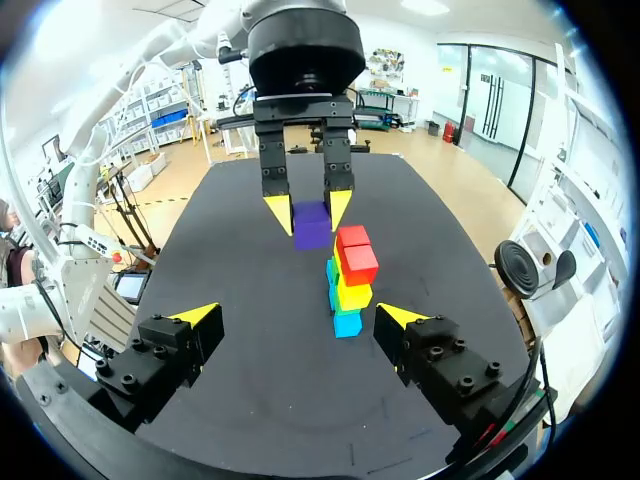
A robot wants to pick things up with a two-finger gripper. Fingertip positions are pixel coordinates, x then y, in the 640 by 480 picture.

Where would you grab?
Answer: [[325, 274], [380, 269]]

